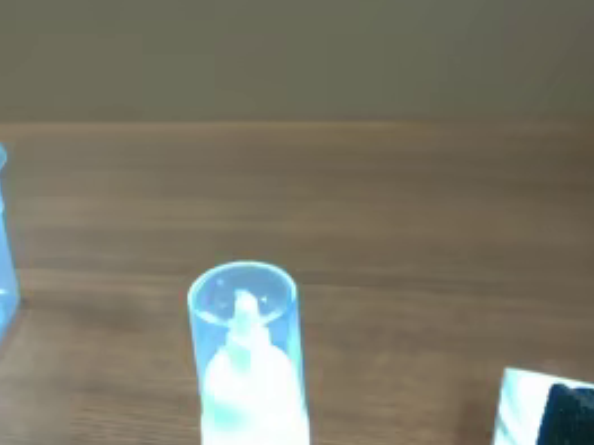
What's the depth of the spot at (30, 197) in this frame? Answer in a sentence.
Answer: The camera is separated from the spot at (30, 197) by 530 mm.
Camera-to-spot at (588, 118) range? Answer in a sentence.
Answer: The spot at (588, 118) is at a depth of 587 mm.
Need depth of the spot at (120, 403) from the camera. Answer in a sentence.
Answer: The camera is separated from the spot at (120, 403) by 351 mm.
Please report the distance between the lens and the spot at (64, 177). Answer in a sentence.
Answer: The camera's distance to the spot at (64, 177) comes out to 556 mm.
